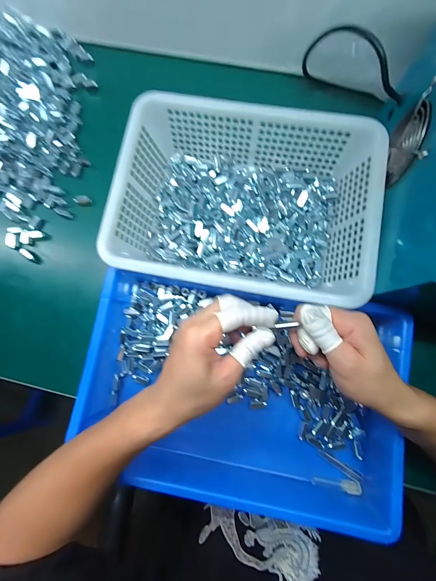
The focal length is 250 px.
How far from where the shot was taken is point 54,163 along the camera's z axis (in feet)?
1.305

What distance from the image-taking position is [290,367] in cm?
33.3

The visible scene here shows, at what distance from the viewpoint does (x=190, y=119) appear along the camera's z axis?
33.5 centimetres

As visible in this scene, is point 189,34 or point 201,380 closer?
point 201,380

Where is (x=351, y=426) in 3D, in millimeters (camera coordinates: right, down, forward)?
(174, 177, 322)

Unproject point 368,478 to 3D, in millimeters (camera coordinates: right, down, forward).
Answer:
(187, 233, 306)

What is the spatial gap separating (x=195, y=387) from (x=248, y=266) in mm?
206

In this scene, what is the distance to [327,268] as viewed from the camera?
0.346m

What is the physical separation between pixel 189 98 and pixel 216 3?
0.730 feet

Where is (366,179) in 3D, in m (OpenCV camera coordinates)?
(0.183, -0.138, 0.306)

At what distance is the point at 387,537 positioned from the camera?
0.250 metres

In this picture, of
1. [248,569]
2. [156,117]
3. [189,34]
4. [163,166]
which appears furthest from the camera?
[189,34]

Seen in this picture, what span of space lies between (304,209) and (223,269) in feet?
0.484

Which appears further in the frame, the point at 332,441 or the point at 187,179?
the point at 187,179

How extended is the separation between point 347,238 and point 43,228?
451 mm

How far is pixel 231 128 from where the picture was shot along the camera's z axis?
13.13 inches

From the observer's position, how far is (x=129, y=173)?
0.316 m

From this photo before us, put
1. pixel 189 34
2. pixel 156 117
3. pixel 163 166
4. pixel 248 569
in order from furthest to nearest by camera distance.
pixel 189 34 → pixel 163 166 → pixel 156 117 → pixel 248 569

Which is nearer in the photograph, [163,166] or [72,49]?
[163,166]

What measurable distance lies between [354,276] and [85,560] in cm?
38.6

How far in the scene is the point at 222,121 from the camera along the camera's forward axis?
328 mm

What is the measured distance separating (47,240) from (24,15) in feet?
1.270

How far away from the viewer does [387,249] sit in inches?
10.98
